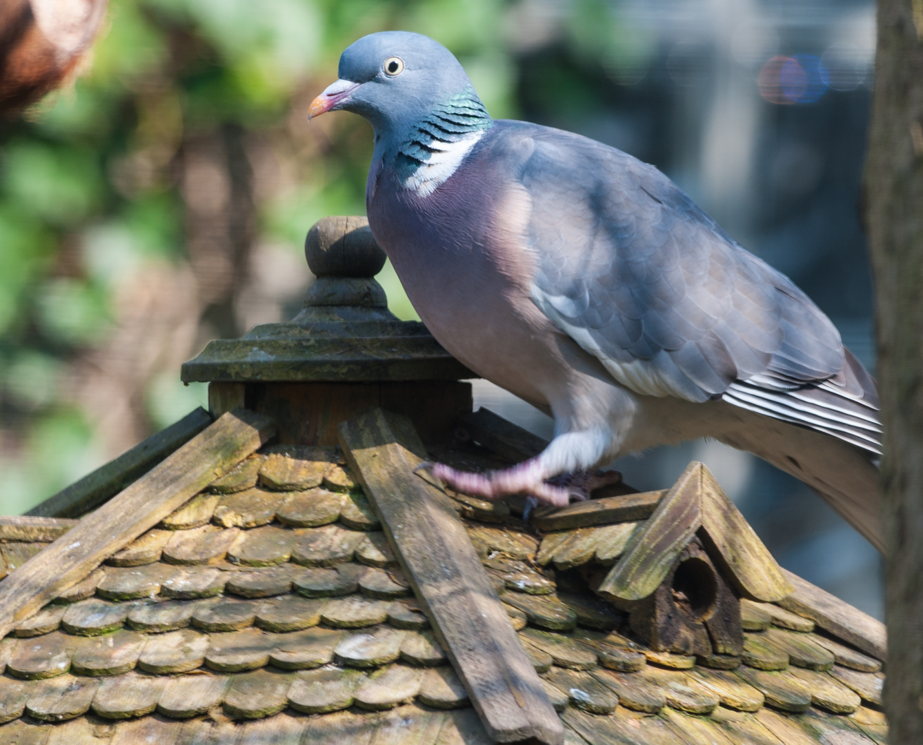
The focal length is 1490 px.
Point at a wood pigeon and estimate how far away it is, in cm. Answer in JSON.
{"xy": [595, 294], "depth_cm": 76.6}
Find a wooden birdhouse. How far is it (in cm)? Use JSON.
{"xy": [694, 572], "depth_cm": 69.3}
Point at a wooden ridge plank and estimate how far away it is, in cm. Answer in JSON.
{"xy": [122, 470], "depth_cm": 75.9}
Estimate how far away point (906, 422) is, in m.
0.500
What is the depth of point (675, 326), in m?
0.779
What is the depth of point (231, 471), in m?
0.698
